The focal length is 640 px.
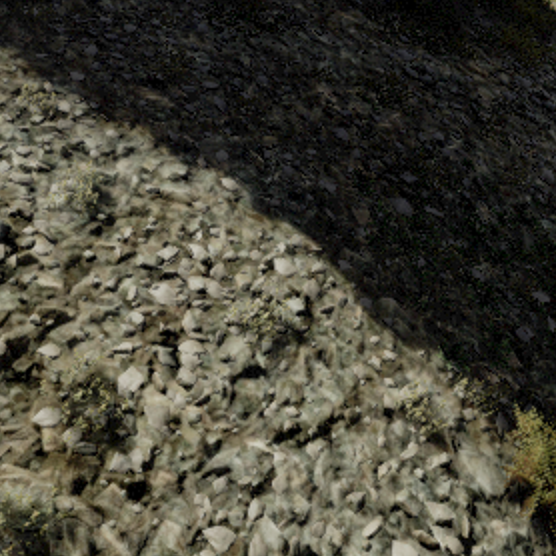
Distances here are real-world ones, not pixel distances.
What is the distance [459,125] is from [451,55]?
1871mm

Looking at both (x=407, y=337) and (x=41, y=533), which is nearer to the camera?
(x=41, y=533)

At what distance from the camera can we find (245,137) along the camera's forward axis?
6.04m

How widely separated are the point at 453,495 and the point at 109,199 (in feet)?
10.6

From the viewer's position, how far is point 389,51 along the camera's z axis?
836 centimetres

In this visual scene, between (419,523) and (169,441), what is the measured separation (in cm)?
166

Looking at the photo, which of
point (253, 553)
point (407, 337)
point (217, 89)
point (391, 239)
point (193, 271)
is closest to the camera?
point (253, 553)

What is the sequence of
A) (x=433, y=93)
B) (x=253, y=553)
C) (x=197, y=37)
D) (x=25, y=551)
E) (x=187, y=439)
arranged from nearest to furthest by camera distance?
(x=25, y=551), (x=253, y=553), (x=187, y=439), (x=197, y=37), (x=433, y=93)

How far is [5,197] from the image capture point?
4599 millimetres

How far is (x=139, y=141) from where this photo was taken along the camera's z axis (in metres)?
5.46

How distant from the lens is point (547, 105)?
9.09m

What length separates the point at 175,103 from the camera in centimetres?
596

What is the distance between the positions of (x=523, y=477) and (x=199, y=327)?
2468 mm

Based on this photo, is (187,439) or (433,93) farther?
(433,93)

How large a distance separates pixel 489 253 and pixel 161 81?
3653mm

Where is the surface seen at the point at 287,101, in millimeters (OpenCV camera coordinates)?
(101, -1945, 6693)

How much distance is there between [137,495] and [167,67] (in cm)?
414

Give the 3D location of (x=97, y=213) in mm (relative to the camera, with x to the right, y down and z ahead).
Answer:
(-1344, -523, 4816)

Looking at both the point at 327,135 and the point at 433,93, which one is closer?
the point at 327,135

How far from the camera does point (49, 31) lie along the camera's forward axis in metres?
5.94

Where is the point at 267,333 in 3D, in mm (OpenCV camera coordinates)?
(-70, 345, 4716)

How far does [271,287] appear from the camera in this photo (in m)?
5.00

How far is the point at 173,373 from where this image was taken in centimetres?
428
